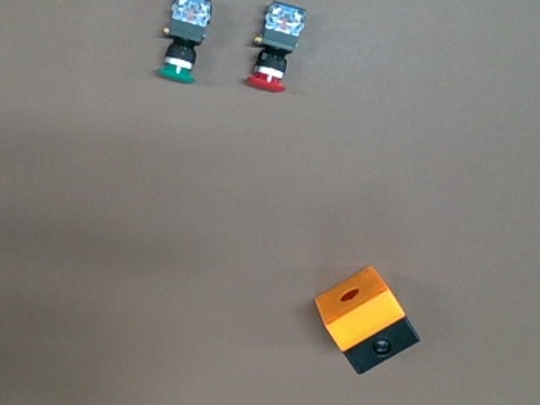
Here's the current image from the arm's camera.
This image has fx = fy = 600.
Input: Do you know how wide the block at (365,321) is, in centimetres?
Output: approximately 7.1 centimeters
